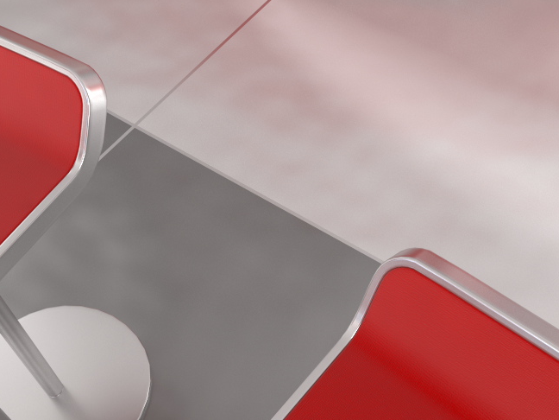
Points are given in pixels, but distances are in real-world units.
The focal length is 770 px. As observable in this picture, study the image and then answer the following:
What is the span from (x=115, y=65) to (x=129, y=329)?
2.95 ft

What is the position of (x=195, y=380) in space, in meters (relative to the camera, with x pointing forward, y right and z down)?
(1.71, -0.19, 0.38)

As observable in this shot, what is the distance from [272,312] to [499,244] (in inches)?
23.4

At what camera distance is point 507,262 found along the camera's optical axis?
185cm

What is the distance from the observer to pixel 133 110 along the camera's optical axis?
2.21 m

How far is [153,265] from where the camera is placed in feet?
6.23

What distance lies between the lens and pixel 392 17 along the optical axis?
2.40 metres

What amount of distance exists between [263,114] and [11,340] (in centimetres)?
99

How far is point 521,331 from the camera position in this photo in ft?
2.67

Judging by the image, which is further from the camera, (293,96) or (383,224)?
(293,96)

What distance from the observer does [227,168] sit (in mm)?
2070

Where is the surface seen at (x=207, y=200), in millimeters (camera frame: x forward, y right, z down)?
(2009, -187, -25)

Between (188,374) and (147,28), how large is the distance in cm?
117

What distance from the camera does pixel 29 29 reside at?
243cm

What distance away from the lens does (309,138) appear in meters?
2.12

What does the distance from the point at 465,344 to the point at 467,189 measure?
119 centimetres

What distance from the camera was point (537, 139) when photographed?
6.83ft

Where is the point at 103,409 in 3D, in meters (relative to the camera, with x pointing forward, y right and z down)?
(1.67, -0.38, 0.43)

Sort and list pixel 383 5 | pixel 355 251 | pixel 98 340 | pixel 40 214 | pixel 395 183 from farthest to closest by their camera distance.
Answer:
1. pixel 383 5
2. pixel 395 183
3. pixel 355 251
4. pixel 98 340
5. pixel 40 214

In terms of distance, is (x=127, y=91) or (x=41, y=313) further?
(x=127, y=91)

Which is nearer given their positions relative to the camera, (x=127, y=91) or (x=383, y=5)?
(x=127, y=91)

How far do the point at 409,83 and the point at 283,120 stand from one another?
0.39 m

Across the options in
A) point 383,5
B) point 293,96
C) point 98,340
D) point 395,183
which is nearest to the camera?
point 98,340
